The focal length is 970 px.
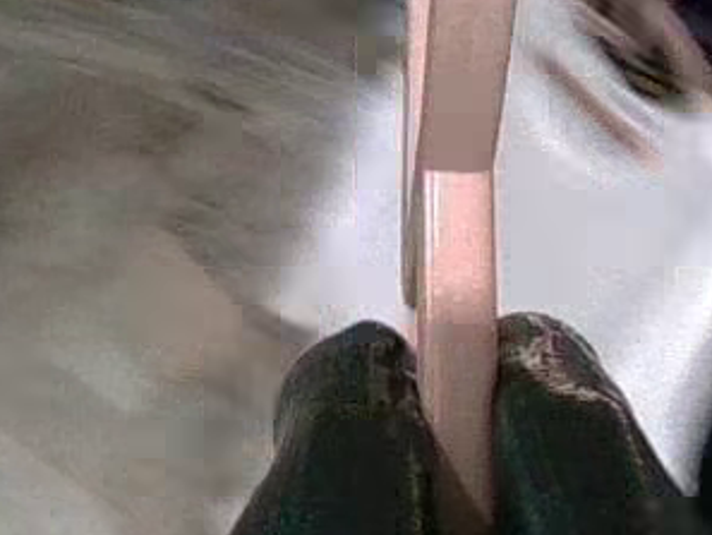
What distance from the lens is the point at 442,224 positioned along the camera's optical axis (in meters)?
0.084

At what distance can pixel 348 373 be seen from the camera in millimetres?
80

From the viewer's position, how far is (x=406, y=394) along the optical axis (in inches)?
3.07

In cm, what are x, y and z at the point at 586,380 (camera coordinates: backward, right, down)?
(-7.7, 1.8, 0.9)

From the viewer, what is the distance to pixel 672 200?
1.930 ft

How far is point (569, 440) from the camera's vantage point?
0.227 feet

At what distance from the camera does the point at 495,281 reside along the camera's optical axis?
0.083 m

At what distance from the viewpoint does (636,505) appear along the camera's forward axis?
6.4 centimetres

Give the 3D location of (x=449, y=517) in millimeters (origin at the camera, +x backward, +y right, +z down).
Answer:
(-72, 7, 19)

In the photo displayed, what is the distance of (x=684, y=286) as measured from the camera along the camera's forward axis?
0.558 m

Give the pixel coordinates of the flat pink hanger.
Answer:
(461, 20)
